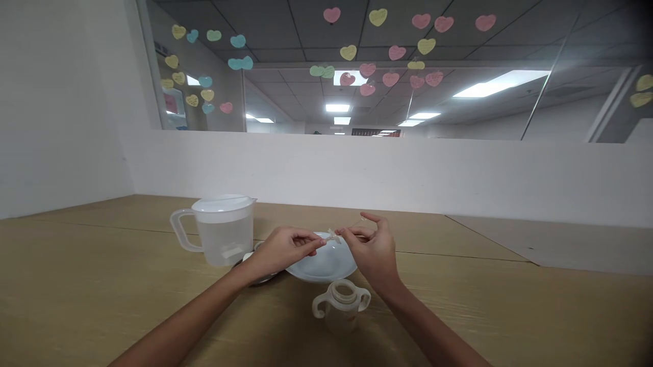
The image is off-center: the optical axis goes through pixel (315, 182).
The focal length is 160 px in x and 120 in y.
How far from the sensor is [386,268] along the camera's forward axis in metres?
0.200

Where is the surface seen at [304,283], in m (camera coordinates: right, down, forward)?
(-0.024, 0.296, 0.359)

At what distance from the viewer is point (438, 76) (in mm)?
712

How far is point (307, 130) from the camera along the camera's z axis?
17.335ft

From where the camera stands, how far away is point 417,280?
0.409 m

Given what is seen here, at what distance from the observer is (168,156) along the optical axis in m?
1.108

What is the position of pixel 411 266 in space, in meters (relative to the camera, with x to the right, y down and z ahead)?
(0.273, 0.317, 0.467)

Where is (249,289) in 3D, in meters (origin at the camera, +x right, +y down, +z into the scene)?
(-0.144, 0.308, 0.356)

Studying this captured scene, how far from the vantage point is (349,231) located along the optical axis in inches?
9.94

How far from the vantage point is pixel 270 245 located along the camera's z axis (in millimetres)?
225

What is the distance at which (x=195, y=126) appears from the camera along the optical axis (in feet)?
6.155

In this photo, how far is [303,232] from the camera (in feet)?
0.828

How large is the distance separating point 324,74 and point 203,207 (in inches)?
34.90
